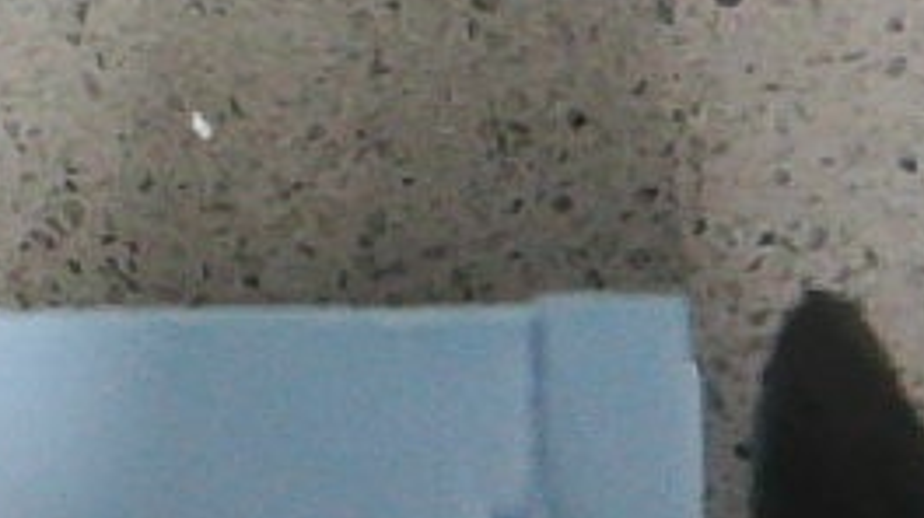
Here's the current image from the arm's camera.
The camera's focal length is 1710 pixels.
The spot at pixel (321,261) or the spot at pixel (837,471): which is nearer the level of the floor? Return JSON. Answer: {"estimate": "spot at pixel (321,261)"}
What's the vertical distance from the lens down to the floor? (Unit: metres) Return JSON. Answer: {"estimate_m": 0.205}
